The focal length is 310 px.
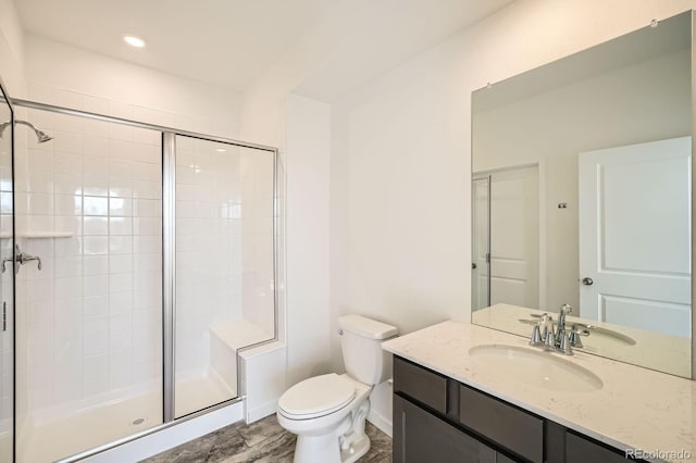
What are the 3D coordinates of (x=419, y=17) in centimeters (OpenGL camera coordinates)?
(36, 109, -157)

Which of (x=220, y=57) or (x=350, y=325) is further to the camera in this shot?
(x=220, y=57)

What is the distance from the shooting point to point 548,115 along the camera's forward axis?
4.63 ft

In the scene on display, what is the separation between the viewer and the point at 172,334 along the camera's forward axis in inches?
79.4

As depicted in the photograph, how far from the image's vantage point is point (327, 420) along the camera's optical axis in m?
1.60

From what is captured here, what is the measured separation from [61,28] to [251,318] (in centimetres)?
244

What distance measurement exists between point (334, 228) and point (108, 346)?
6.42 feet

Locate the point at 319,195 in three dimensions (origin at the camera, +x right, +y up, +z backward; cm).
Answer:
(-24, 30, -254)

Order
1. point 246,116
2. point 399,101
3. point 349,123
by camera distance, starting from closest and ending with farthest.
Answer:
point 399,101
point 349,123
point 246,116

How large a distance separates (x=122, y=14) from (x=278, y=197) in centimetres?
146

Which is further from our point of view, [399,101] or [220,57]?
[220,57]

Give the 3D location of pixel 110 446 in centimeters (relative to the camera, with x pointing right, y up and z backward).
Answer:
(-137, -124, -178)

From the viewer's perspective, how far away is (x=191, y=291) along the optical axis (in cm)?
250

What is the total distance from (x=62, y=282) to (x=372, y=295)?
2212 millimetres

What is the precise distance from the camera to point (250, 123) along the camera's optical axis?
112 inches

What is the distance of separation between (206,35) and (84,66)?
0.99 metres

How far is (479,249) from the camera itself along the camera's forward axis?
1.62 meters

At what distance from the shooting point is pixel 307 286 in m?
2.47

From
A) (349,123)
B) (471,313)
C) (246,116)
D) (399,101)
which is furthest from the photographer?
(246,116)

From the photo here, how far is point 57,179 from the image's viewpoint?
2.17 meters

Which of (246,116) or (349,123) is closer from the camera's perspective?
(349,123)

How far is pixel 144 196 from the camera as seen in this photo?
2.51 m

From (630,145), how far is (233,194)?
2.65m
